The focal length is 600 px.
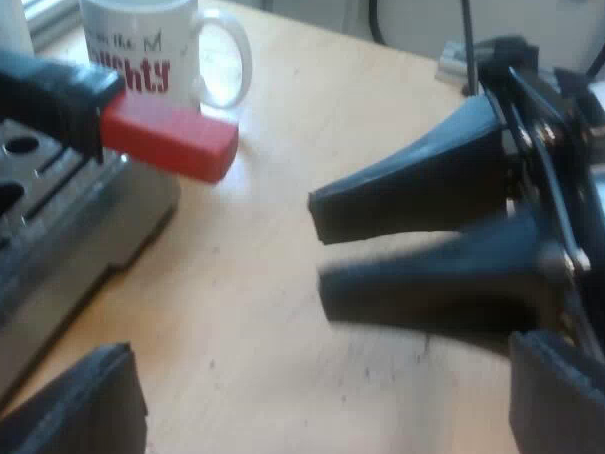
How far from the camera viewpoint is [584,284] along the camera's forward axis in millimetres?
166

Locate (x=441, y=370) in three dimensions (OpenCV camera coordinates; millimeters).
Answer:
(77, 80, 334)

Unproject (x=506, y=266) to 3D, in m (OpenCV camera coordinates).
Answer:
(0.058, 0.011, 0.171)

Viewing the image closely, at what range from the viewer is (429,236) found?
1.349ft

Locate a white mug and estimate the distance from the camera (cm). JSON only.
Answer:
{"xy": [144, 47], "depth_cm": 41.8}

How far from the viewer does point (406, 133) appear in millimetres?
496

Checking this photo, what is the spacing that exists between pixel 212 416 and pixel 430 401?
114mm

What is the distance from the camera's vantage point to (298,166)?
452mm

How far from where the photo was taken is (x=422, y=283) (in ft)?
0.59

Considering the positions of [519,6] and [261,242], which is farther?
[519,6]

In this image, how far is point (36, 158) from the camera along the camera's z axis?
34.4 centimetres

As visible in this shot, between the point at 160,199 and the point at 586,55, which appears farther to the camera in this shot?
the point at 586,55

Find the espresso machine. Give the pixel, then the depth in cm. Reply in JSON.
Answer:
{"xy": [70, 228], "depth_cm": 31.2}

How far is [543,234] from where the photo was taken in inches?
6.82

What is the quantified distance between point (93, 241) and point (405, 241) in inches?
7.77

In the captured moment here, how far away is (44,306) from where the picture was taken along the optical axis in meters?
0.30

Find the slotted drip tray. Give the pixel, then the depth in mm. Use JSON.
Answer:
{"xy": [20, 178], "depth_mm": 331}

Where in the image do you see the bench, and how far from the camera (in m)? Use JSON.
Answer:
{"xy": [280, 107], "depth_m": 0.506}

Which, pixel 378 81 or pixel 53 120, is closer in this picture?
pixel 53 120

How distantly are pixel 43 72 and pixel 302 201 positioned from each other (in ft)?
0.74

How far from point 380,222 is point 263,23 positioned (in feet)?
1.42
